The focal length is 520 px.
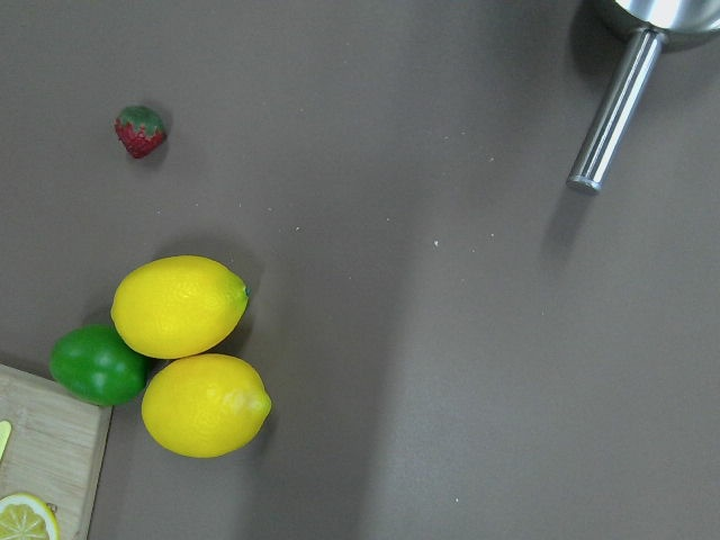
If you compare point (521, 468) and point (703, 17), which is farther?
point (521, 468)

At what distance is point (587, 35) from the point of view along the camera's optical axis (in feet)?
1.09

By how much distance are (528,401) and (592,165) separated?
0.16 meters

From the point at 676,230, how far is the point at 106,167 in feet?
1.31

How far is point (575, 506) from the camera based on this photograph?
1.121 feet

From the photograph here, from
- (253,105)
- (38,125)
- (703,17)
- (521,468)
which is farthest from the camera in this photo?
(38,125)

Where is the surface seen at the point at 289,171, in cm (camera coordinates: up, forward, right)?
(6.8, 36.7, -5.1)

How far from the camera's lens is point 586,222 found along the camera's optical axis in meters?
0.34

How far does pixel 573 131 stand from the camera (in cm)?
33.5

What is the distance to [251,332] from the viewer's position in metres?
0.38

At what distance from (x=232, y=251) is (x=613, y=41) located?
11.39 inches

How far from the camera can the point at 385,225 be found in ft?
1.17

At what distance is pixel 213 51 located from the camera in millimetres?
373

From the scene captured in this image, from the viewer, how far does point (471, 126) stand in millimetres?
345

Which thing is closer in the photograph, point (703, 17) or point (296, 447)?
point (703, 17)

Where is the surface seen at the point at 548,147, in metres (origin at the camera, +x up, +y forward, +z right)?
(0.078, 0.338, 0.121)

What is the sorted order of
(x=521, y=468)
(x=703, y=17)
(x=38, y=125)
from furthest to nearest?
(x=38, y=125) → (x=521, y=468) → (x=703, y=17)

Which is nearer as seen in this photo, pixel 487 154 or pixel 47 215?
pixel 487 154

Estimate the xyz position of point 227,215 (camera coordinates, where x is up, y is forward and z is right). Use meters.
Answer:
(0.038, 0.375, -0.096)

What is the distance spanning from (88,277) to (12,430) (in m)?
0.13

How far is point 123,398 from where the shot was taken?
0.35 m

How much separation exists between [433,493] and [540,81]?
0.933 ft

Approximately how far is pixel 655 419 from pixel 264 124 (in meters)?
0.33
